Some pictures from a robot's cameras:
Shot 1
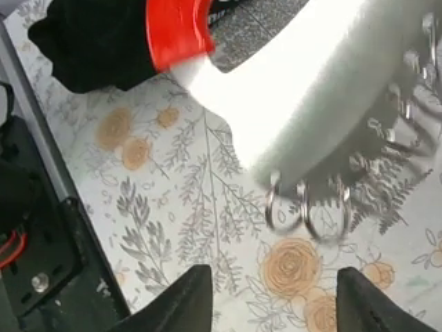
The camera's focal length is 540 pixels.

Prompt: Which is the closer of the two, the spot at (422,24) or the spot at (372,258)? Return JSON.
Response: {"estimate": "spot at (422,24)"}

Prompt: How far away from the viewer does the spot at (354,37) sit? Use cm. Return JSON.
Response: {"estimate_cm": 13.7}

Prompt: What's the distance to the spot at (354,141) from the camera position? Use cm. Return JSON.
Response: {"estimate_cm": 15.2}

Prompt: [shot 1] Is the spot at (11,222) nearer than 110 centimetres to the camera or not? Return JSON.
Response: {"estimate": true}

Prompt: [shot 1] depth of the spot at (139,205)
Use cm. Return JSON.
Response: {"estimate_cm": 42.1}

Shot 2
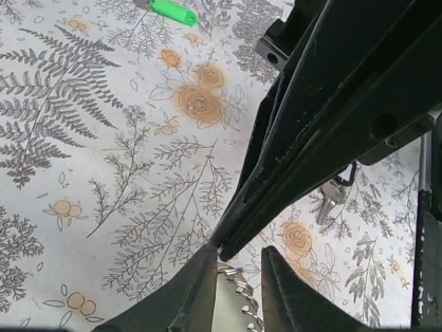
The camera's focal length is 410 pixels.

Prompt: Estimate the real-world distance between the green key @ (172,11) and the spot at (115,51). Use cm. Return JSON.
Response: {"estimate_cm": 9.1}

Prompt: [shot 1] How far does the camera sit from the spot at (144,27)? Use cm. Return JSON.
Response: {"estimate_cm": 44.6}

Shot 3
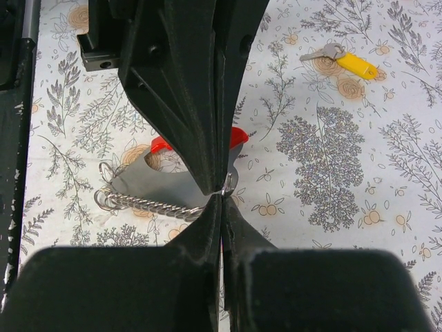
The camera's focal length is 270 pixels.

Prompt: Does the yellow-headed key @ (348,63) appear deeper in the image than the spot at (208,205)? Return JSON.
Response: {"estimate": true}

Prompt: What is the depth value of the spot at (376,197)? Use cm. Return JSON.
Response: {"estimate_cm": 25.4}

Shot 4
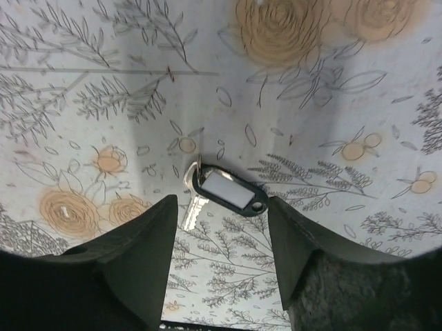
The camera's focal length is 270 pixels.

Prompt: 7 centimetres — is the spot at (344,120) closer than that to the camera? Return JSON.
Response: {"estimate": false}

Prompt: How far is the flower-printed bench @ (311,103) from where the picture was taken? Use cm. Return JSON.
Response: {"estimate_cm": 13.3}

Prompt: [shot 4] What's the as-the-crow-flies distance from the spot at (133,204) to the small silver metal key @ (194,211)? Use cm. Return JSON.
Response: {"estimate_cm": 3.9}

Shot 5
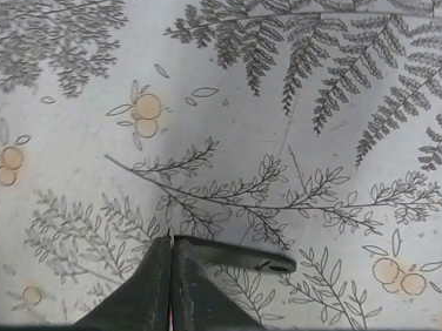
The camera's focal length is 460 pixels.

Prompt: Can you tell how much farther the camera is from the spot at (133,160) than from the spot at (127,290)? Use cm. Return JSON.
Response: {"estimate_cm": 7.8}

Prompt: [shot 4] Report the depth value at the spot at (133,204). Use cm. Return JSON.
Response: {"estimate_cm": 17.0}

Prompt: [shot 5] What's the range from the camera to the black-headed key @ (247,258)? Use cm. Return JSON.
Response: {"estimate_cm": 17.1}

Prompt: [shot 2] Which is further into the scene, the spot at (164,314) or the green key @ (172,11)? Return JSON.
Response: {"estimate": "green key @ (172,11)"}

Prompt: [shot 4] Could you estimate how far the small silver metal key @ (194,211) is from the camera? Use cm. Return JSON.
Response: {"estimate_cm": 16.9}

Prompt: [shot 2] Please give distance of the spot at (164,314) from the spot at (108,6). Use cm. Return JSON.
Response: {"estimate_cm": 36.7}

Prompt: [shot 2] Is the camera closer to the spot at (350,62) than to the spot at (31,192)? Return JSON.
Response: {"estimate": true}

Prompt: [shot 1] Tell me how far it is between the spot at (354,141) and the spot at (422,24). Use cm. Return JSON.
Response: {"estimate_cm": 3.6}

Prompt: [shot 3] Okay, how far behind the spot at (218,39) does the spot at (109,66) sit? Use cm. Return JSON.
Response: {"estimate_cm": 3.2}

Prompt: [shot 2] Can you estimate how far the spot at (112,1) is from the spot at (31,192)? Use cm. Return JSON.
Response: {"estimate_cm": 21.8}

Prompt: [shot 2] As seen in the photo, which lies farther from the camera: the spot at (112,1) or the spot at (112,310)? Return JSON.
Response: {"estimate": "spot at (112,1)"}

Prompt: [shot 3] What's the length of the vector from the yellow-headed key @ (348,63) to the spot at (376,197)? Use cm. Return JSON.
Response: {"estimate_cm": 15.5}

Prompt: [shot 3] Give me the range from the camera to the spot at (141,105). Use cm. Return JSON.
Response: {"estimate_cm": 15.7}

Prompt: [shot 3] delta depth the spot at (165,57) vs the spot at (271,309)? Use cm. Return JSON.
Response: {"estimate_cm": 10.4}

